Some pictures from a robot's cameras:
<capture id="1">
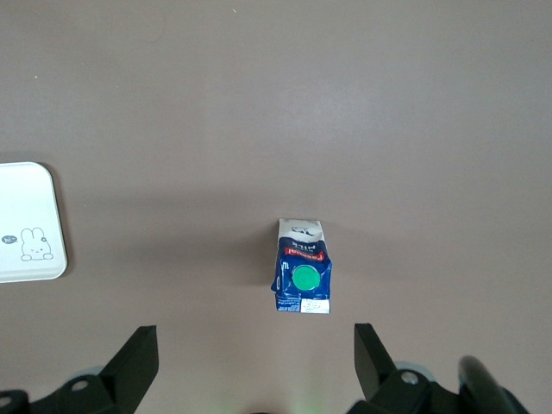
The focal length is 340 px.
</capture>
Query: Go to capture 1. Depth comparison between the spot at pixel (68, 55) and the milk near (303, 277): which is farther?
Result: the spot at pixel (68, 55)
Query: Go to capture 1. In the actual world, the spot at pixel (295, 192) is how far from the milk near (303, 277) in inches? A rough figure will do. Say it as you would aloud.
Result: nine inches
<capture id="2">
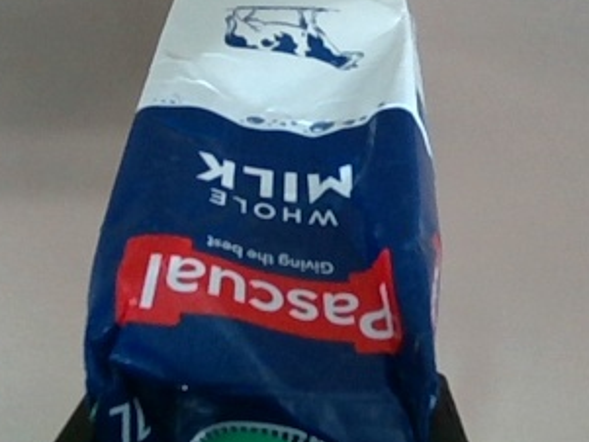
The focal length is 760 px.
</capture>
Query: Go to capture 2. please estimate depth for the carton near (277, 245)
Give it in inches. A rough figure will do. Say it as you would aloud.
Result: six inches
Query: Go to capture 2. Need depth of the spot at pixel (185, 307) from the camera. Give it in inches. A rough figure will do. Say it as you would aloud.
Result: five inches
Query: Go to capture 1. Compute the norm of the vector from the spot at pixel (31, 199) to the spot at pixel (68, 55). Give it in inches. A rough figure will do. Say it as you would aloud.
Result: ten inches
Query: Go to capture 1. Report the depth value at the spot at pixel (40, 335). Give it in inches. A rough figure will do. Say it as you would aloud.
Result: twenty-six inches
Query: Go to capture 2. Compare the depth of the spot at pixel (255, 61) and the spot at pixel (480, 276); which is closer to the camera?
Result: the spot at pixel (255, 61)
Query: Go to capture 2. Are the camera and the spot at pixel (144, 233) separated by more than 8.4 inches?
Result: no
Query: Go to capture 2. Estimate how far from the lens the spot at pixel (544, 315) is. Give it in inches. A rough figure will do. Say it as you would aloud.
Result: twenty-two inches
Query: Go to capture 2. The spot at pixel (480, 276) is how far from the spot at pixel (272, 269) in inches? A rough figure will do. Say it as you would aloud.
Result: seventeen inches
